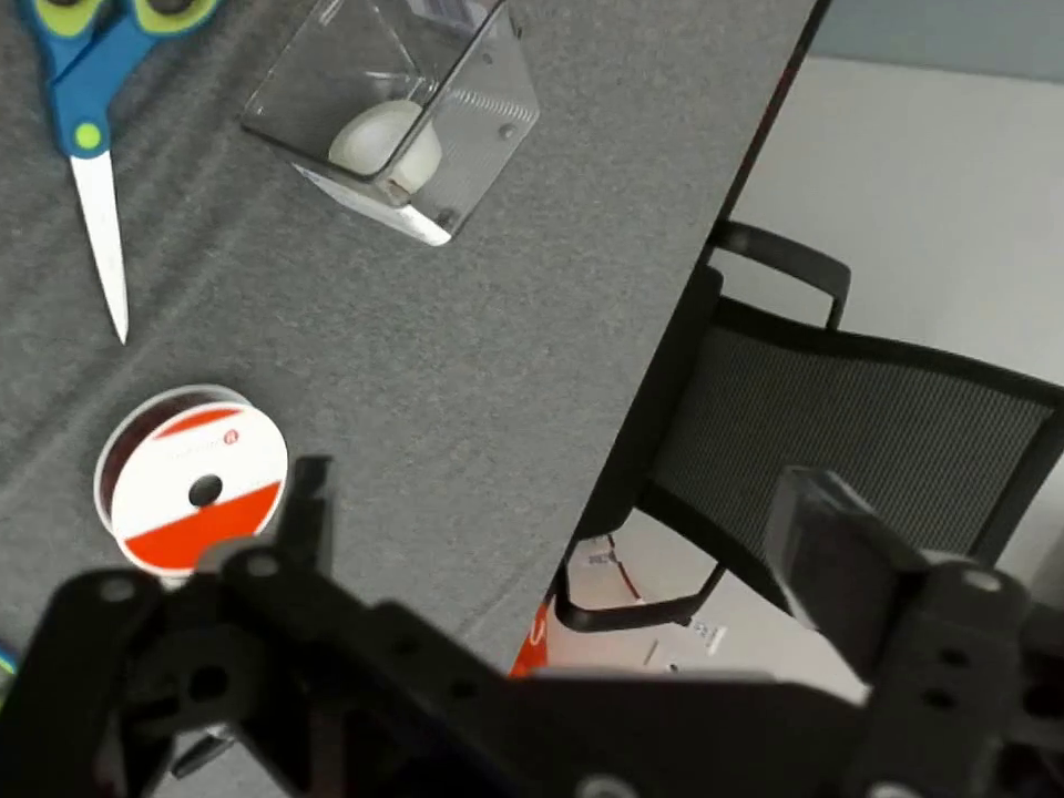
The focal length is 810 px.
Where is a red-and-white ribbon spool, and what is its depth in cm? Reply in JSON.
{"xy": [192, 463], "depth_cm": 41.7}
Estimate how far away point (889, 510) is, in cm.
112.1
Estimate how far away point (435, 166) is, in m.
0.378
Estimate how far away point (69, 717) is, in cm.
8.6
